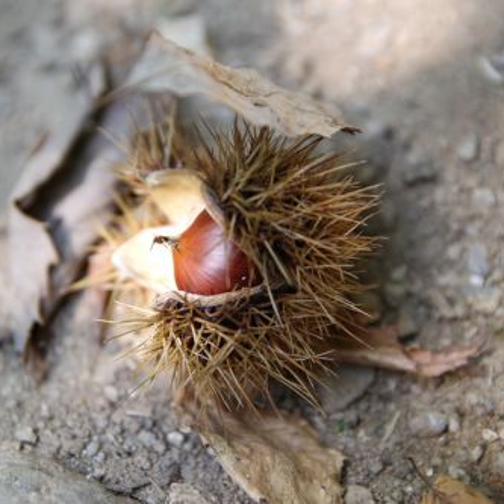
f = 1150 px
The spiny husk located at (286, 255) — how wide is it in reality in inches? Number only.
2.6
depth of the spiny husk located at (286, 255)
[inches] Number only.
10.7
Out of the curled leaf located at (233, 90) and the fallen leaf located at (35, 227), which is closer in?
curled leaf
